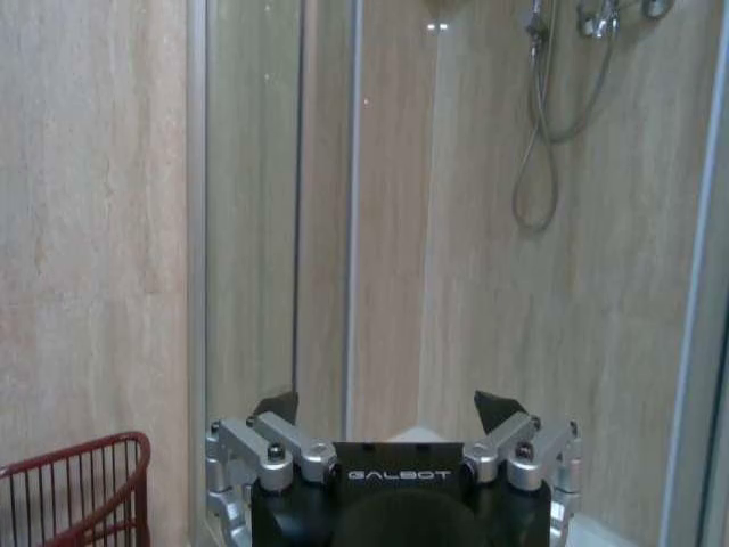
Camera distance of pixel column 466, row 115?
125.3cm
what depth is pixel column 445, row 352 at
131.4cm
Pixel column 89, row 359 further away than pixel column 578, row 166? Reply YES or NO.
NO
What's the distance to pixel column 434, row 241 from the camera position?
134.3cm
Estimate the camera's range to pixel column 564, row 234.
104.1cm
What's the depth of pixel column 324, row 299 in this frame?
107.9cm
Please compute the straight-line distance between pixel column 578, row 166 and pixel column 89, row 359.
120.8cm
